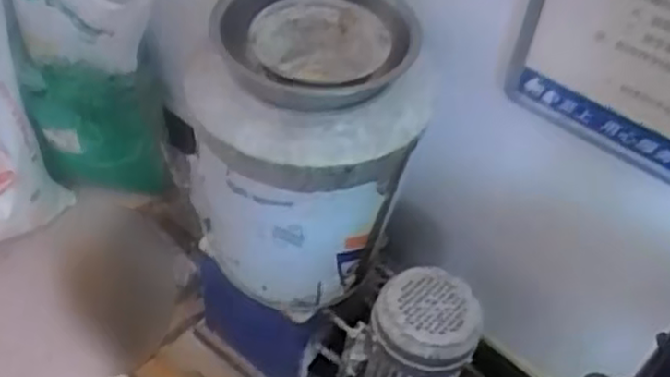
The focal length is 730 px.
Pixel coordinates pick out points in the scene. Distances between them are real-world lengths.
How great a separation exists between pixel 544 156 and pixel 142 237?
986 millimetres

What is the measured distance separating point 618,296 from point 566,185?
0.209 metres

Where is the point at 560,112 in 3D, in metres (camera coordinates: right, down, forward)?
(0.299, -0.102, 1.039)

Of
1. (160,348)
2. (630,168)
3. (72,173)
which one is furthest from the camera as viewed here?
(72,173)

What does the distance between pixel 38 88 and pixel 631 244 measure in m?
1.208

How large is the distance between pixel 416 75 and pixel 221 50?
0.869 feet

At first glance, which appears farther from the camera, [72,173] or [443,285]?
[72,173]

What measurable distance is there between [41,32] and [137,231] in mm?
526

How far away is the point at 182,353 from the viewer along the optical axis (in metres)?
1.517

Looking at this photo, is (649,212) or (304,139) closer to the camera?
(304,139)

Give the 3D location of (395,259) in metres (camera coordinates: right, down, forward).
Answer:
(0.110, 0.134, 1.404)

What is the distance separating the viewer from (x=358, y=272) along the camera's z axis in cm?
122.8

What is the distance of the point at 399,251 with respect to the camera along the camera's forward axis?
139.2 centimetres

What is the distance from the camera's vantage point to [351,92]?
0.912 meters

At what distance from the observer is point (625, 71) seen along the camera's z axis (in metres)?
0.933

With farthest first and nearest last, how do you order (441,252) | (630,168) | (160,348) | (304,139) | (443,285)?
(160,348)
(441,252)
(443,285)
(630,168)
(304,139)

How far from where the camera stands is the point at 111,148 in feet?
5.321

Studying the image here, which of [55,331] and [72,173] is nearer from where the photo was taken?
[55,331]

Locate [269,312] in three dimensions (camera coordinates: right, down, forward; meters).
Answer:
(-0.121, 0.226, 1.319)

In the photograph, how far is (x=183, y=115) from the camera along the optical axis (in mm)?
1770

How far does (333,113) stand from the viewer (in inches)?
37.14

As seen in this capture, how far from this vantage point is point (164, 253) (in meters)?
1.675

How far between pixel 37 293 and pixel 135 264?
0.773ft
